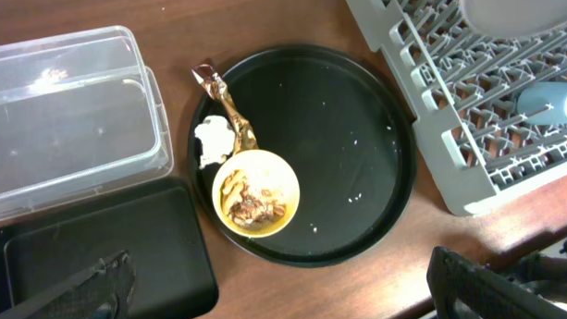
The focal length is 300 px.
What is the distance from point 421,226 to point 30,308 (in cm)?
51.1

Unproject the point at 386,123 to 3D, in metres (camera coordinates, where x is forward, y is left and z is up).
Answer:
(0.516, -0.177, 0.062)

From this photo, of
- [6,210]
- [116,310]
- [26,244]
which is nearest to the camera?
[116,310]

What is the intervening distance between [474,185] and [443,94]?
14.1cm

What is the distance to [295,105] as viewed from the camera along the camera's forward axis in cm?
50.5

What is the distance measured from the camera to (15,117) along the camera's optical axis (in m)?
0.447

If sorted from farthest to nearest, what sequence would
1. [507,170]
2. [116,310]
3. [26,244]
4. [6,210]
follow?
[507,170] > [26,244] > [6,210] > [116,310]

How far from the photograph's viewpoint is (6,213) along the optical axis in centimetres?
39.1

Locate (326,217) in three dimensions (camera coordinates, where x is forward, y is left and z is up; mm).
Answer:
(465, -66, -90)

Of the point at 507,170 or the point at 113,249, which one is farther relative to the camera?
the point at 507,170

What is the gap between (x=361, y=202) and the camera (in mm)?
478

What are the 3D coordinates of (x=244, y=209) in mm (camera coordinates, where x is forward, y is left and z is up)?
(423, 55, -70)

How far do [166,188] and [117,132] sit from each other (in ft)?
0.384

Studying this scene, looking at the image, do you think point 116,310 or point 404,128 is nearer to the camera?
point 116,310

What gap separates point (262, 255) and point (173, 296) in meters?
0.134

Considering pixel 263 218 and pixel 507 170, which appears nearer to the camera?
pixel 263 218

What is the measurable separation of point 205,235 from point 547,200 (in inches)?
23.08

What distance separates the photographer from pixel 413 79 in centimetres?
47.7

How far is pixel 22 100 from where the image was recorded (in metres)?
0.455

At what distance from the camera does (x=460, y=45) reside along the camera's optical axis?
1.859 feet

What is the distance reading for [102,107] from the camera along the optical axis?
46.7 centimetres

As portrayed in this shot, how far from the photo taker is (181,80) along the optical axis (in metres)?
0.498

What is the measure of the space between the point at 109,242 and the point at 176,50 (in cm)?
32.3
